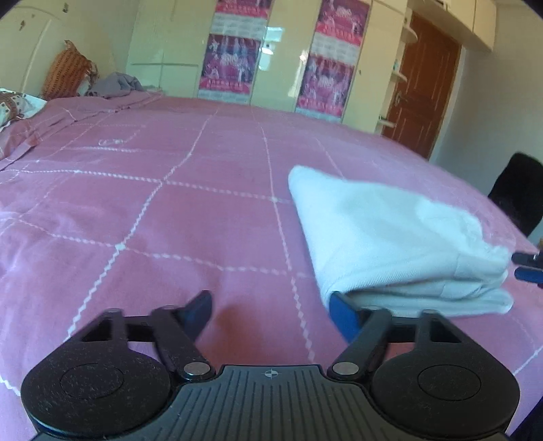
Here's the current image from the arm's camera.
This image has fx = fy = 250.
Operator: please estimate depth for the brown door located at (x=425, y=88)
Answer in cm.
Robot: 219.1 cm.
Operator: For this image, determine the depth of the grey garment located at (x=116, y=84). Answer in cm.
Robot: 89.6 cm.
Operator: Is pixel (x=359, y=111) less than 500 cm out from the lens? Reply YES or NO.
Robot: YES.
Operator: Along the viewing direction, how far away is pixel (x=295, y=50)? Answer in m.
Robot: 1.544 m.
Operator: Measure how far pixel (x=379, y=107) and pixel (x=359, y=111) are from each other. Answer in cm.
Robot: 20.8 cm.
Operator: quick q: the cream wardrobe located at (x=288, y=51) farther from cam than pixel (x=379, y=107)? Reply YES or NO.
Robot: NO.
